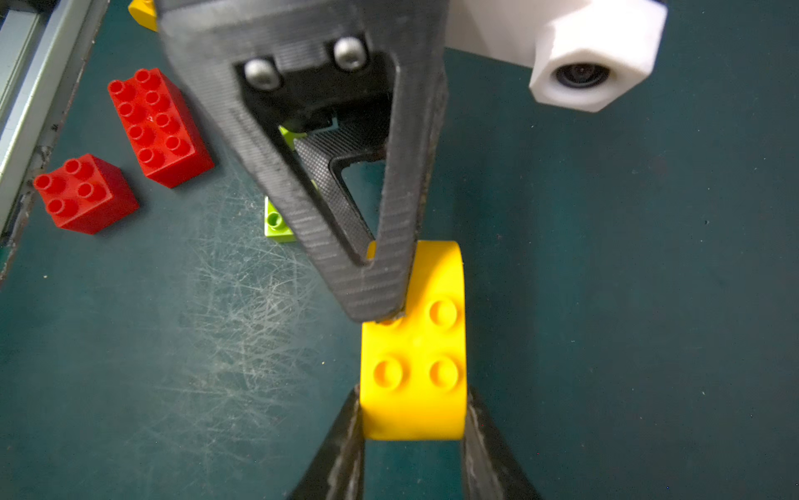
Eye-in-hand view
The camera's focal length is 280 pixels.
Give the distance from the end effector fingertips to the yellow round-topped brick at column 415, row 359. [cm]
about 2.0cm
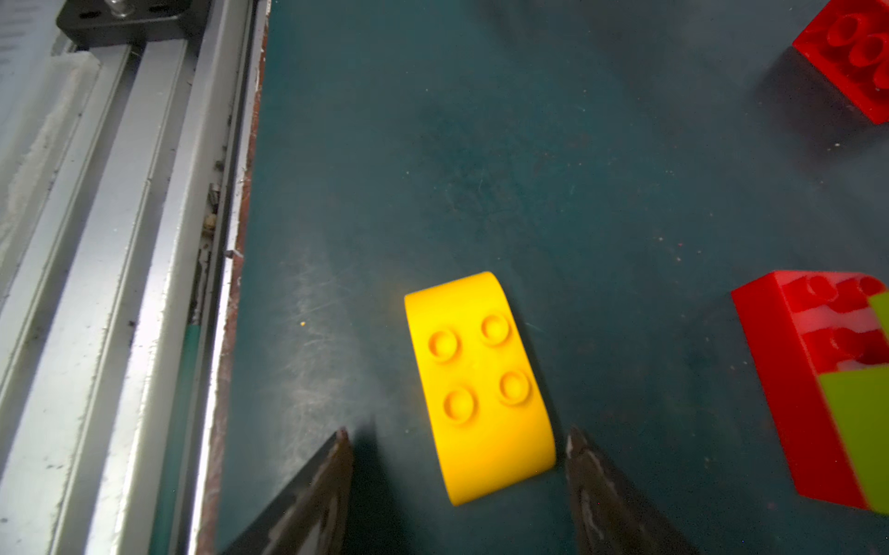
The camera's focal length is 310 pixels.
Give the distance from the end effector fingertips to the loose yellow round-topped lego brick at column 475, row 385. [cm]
about 2.2cm
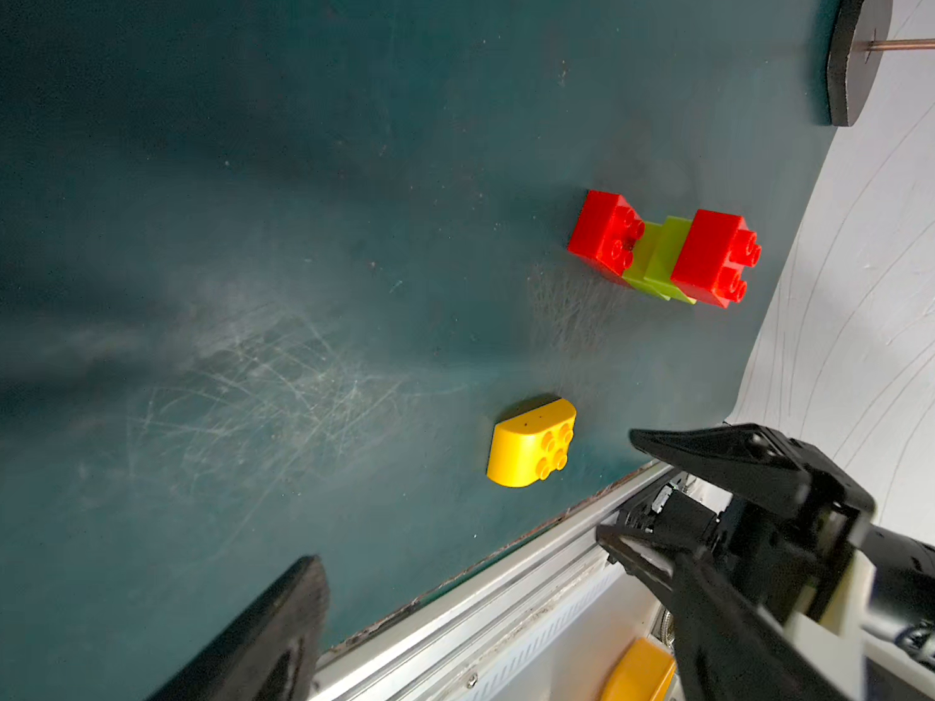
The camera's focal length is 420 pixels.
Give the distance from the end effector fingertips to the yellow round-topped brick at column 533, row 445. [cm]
about 13.4cm
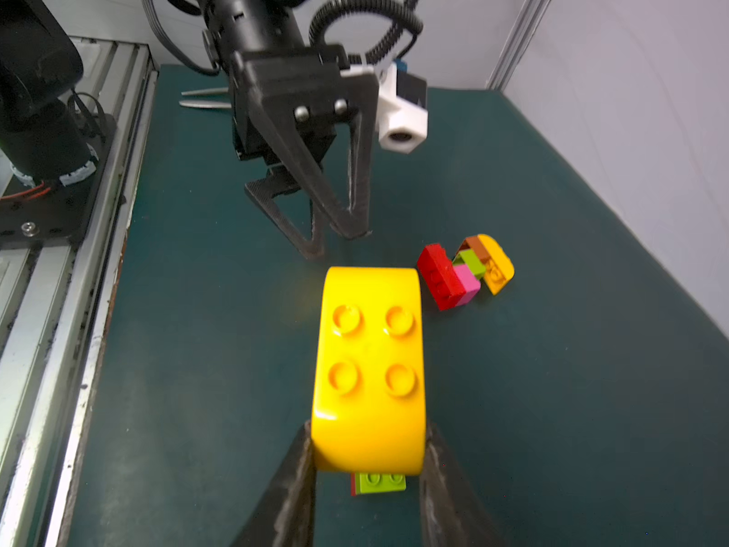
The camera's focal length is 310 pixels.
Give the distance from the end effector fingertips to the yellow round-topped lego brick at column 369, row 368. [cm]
about 2.5cm
